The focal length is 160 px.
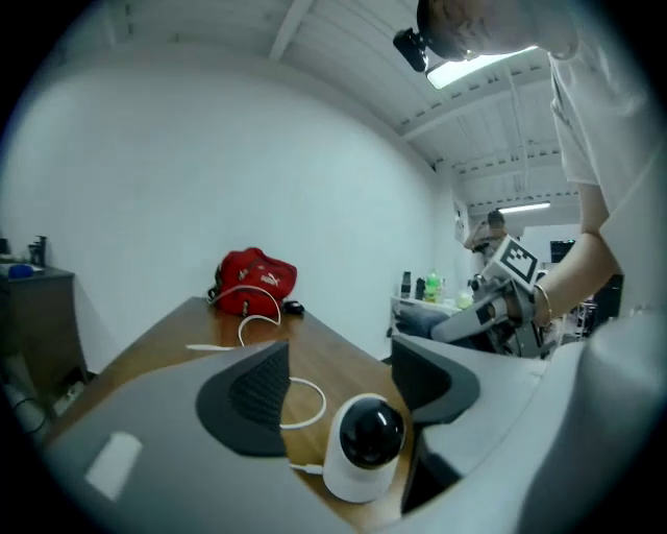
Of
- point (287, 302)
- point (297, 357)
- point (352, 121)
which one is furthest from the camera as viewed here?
point (352, 121)

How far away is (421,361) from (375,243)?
55.57 inches

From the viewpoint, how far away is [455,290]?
2.037m

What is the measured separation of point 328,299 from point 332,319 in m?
0.166

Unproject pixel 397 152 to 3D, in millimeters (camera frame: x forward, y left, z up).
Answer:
(1676, -769, 1423)

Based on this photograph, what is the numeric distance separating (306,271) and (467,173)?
3.509 metres

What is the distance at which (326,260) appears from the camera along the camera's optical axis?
3.757 ft

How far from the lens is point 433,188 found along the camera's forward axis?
214.9cm

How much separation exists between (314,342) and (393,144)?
2.274m

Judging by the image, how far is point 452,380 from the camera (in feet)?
0.129

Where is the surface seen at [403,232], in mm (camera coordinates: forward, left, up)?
(1648, -742, 366)

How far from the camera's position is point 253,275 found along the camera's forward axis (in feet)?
2.150

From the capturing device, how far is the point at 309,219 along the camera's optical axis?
107.1 centimetres

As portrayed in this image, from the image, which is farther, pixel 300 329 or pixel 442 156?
pixel 442 156

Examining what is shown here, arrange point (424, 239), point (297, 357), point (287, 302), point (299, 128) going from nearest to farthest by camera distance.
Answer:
point (297, 357), point (287, 302), point (299, 128), point (424, 239)

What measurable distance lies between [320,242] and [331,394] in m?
0.972

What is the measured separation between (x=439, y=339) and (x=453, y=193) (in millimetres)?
2983

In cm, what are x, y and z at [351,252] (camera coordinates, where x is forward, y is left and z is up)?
(126.7, -12.1, 9.9)

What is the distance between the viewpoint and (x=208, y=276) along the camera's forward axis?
0.748 metres

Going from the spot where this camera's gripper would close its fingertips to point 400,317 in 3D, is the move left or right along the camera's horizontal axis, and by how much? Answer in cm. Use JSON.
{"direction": "right", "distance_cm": 8.5}

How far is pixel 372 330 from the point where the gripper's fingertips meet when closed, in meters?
1.442

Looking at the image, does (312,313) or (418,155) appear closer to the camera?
(312,313)

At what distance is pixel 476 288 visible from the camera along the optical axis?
0.201 meters

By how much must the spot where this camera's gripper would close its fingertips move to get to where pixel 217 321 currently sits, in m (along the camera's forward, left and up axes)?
(0.360, 0.438, -0.151)

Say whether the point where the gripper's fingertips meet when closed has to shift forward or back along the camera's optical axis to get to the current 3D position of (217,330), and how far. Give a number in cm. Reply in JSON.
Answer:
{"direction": "forward", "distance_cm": 30.1}

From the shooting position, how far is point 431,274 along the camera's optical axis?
1280 mm

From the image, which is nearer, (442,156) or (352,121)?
(352,121)
